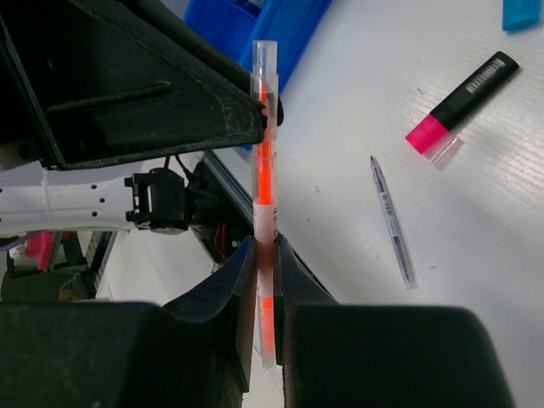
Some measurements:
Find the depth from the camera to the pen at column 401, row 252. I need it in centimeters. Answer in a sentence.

From where the picture was taken, the pen at column 401, row 252 is about 33.8 cm away.

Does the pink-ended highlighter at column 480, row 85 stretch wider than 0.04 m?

No.

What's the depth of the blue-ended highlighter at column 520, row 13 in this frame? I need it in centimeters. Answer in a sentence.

The blue-ended highlighter at column 520, row 13 sits 27.0 cm from the camera.

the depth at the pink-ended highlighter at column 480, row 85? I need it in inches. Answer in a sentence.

The pink-ended highlighter at column 480, row 85 appears at a camera distance of 11.4 in.

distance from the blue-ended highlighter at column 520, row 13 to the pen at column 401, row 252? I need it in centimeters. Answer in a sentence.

Taking depth into account, the blue-ended highlighter at column 520, row 13 and the pen at column 401, row 252 are 22.9 cm apart.

